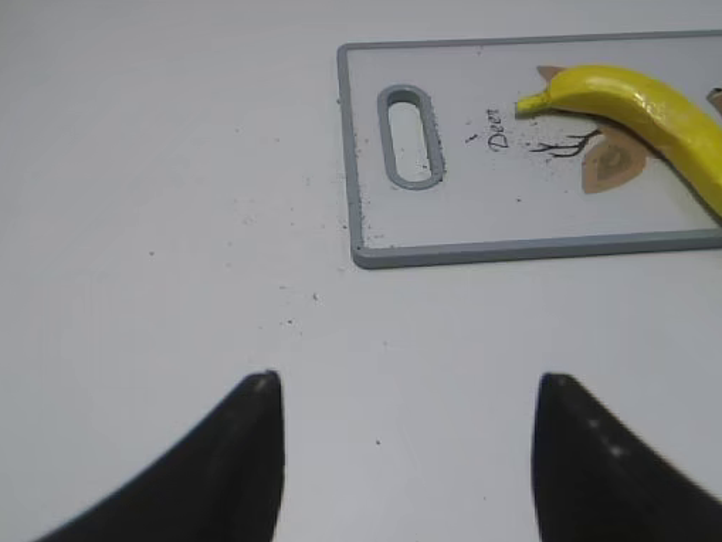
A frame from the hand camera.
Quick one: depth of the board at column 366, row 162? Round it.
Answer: 19 inches
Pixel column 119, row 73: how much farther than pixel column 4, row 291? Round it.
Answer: 5 inches
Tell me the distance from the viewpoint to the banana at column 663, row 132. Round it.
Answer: 18 inches
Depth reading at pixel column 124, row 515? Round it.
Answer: 3 inches
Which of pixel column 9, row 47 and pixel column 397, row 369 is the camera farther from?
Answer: pixel column 9, row 47
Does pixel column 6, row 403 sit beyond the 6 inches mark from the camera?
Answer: yes
